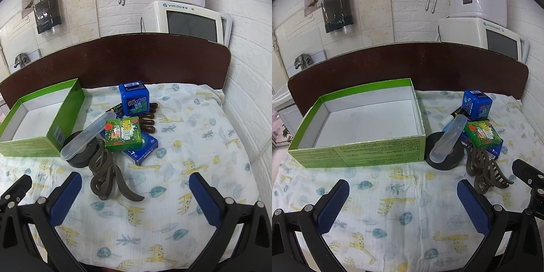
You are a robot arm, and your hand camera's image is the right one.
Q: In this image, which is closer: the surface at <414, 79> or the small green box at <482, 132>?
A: Closer: the small green box at <482, 132>
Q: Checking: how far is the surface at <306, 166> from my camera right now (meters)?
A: Approximately 0.221m.
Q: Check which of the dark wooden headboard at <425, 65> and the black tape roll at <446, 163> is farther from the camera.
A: I'd go with the dark wooden headboard.
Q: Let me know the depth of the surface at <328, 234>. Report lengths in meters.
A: Somewhere near 0.134m.
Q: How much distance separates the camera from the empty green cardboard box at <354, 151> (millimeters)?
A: It's about 189mm away.
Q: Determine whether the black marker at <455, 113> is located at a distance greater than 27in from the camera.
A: No.
